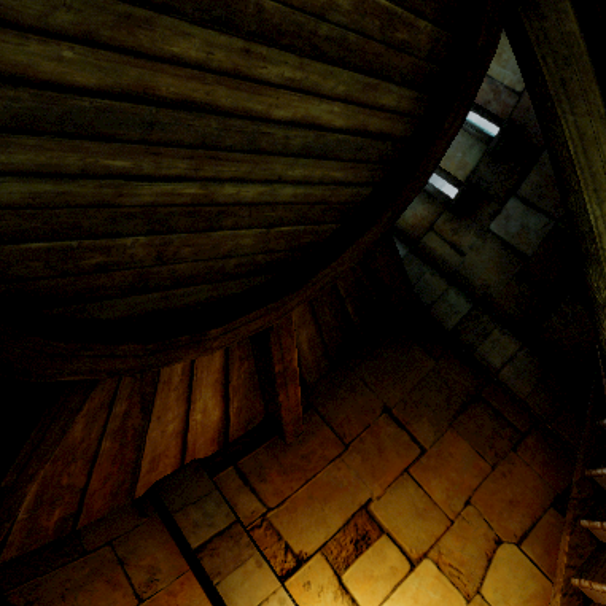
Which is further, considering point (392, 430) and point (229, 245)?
point (392, 430)

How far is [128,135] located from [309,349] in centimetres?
365

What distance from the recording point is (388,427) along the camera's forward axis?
19.4 ft

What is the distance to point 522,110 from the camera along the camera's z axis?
5.66 meters

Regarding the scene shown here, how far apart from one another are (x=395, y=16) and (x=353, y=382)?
434cm

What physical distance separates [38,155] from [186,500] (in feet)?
13.2

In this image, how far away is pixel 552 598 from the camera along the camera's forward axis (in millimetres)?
4665

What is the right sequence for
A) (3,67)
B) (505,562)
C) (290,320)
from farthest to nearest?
(505,562) → (290,320) → (3,67)

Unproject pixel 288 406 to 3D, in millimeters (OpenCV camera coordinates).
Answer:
(-112, 996, 5182)

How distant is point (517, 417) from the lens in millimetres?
5544

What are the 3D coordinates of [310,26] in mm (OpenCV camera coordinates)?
(44, -1405, 2475)

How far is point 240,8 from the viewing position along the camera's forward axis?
2199mm

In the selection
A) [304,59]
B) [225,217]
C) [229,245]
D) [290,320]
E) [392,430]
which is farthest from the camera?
[392,430]

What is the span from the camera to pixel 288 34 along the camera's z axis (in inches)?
95.7

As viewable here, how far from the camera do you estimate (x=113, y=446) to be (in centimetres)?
446

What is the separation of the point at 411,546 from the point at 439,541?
297mm

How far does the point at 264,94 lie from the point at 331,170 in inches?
34.5

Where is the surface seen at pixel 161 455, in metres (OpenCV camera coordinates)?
(-1.28, 1.39, 5.09)

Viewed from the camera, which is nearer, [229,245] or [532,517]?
[229,245]

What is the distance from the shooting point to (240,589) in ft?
15.8

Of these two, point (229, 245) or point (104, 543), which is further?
point (104, 543)

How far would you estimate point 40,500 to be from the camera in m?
4.32

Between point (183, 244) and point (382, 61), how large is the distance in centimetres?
161
